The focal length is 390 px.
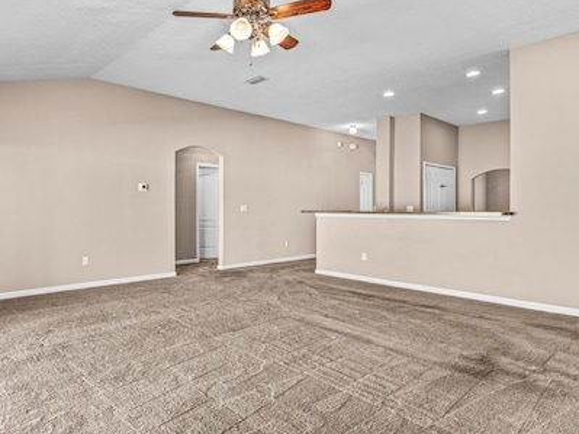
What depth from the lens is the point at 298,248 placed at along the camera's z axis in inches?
331

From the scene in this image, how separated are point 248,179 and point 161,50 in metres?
3.47

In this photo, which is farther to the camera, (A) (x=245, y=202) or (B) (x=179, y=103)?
(A) (x=245, y=202)

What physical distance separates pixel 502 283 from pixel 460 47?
277 cm

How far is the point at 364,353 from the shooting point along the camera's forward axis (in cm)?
306

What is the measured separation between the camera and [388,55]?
15.9 feet

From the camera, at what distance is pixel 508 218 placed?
506cm

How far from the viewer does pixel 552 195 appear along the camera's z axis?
187 inches

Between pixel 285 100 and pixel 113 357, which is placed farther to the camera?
pixel 285 100

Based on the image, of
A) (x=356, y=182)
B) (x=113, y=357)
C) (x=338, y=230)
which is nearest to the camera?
(x=113, y=357)

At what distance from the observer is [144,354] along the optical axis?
9.06ft

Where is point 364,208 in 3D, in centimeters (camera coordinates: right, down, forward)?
(183, -21, 1047)

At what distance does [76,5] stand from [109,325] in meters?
2.74

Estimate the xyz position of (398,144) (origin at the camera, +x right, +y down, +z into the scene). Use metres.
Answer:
(1.99, -1.38, 7.93)

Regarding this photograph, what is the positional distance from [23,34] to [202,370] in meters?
3.10

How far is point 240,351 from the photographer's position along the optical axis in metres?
2.93

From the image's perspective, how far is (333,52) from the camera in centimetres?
465

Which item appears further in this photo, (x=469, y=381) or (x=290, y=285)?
(x=290, y=285)

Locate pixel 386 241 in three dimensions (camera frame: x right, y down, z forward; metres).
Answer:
(1.39, 0.38, 6.16)

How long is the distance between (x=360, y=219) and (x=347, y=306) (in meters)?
2.24

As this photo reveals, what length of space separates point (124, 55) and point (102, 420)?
3867 millimetres

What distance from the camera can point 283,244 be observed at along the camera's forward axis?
8.06 m

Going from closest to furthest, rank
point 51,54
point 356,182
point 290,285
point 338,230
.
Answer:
point 51,54 → point 290,285 → point 338,230 → point 356,182
